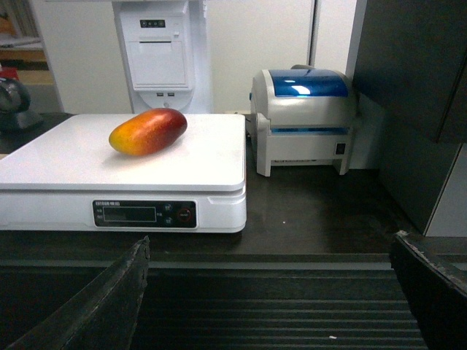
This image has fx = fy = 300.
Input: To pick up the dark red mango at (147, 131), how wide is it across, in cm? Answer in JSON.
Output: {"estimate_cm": 5.7}
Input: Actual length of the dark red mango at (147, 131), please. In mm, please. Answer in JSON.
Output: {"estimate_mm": 117}
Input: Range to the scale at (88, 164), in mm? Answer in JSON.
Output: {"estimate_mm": 409}
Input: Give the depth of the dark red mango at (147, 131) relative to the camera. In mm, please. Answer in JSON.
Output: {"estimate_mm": 407}
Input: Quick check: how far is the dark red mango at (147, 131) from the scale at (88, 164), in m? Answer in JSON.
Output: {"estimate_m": 0.094}
